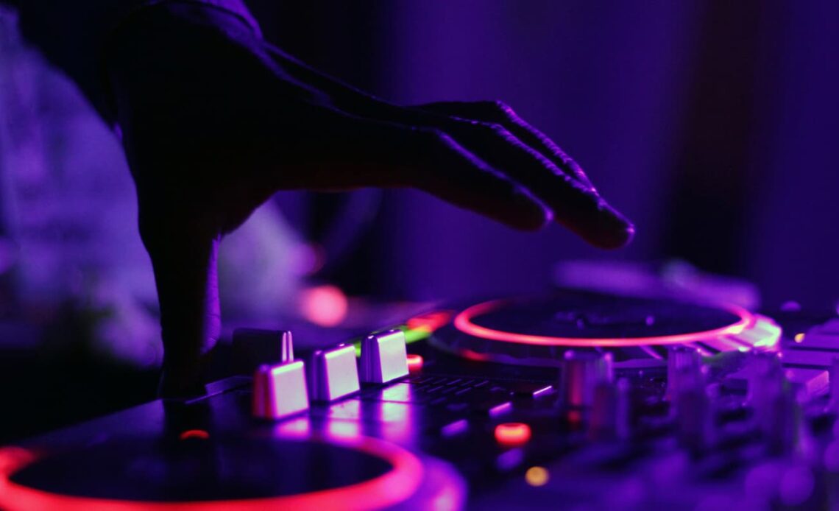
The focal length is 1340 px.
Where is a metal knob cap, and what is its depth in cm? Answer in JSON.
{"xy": [333, 373], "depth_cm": 49.7}
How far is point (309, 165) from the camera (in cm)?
51.7
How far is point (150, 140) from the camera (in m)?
0.55
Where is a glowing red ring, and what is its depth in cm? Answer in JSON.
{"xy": [615, 342], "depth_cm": 56.1}
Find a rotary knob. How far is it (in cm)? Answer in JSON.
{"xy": [610, 411], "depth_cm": 43.9}
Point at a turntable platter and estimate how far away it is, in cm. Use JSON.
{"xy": [597, 328], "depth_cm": 58.6}
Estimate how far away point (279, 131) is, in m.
0.52
